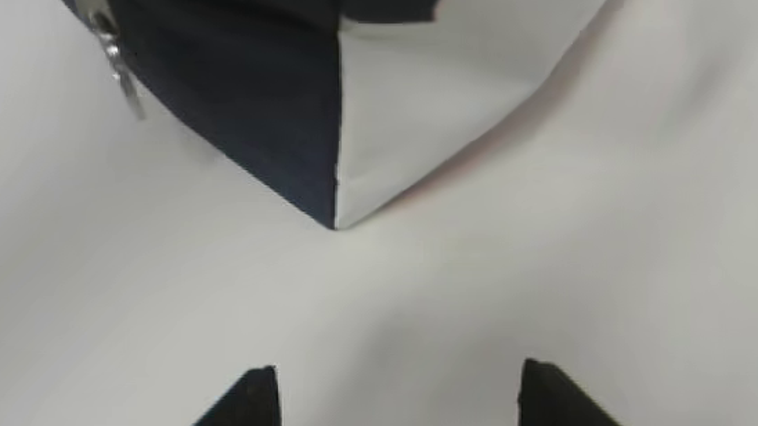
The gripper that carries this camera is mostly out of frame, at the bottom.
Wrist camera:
Right now, the zipper is 12.0 cm from the gripper tips.
